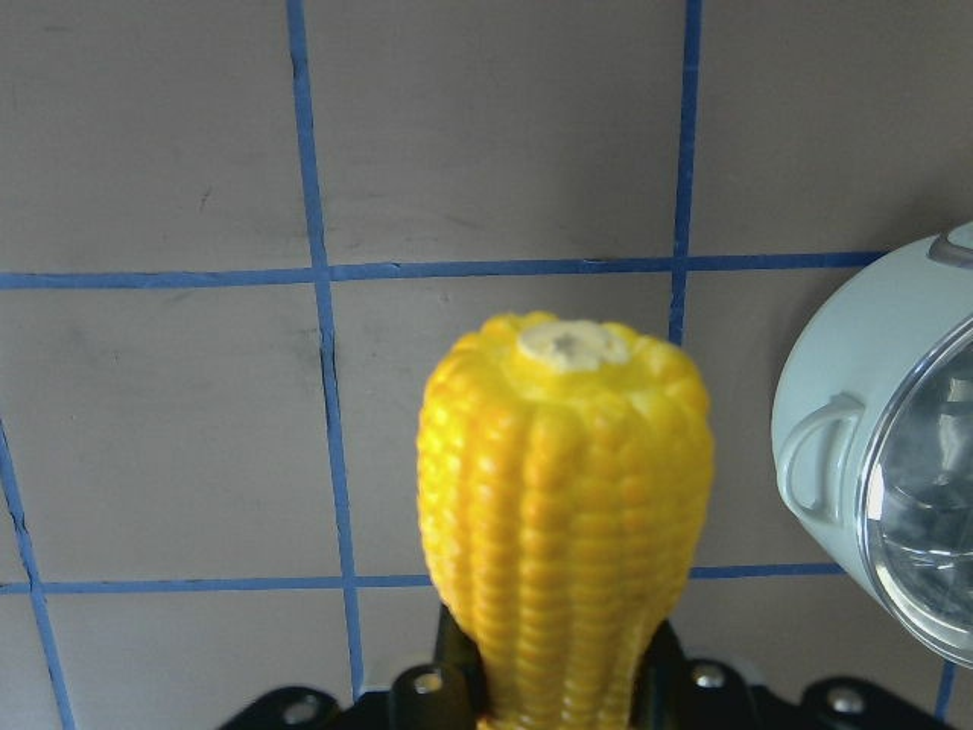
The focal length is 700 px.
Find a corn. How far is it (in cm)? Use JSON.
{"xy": [566, 441], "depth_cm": 10.5}
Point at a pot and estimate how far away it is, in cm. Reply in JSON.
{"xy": [873, 402], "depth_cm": 37.3}
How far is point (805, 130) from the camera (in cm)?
44.7
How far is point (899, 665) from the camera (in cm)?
56.9
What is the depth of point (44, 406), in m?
0.495
